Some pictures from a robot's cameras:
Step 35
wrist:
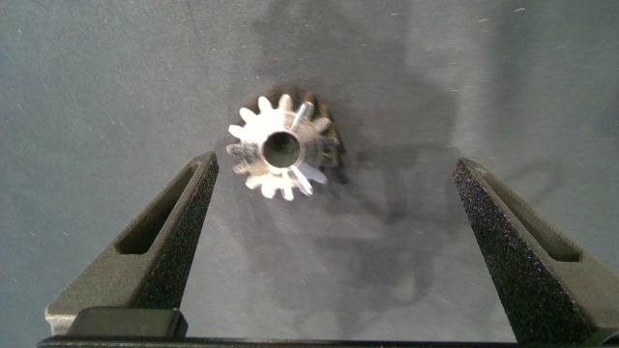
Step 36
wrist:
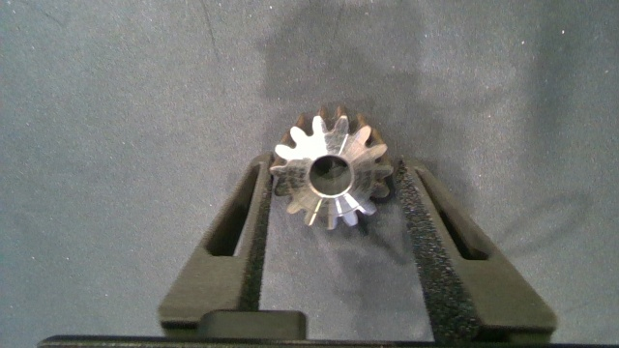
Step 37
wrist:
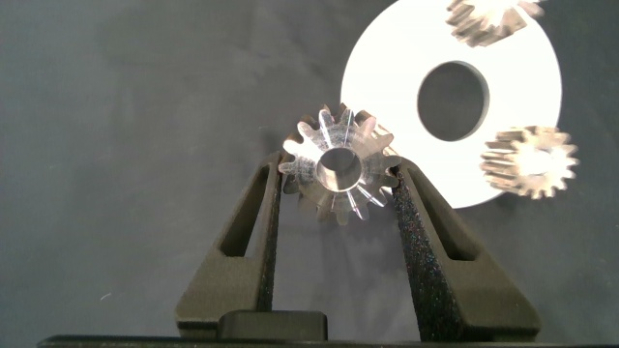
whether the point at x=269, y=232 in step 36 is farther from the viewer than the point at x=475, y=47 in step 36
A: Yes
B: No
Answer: A
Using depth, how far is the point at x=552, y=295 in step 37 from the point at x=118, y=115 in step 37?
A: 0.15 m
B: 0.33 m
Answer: B
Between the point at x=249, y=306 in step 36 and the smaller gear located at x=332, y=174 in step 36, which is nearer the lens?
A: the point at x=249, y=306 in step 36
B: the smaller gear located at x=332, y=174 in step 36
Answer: A
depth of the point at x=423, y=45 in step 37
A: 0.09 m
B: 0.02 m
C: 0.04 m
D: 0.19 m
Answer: D
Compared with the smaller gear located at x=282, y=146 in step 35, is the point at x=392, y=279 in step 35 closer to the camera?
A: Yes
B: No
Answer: B
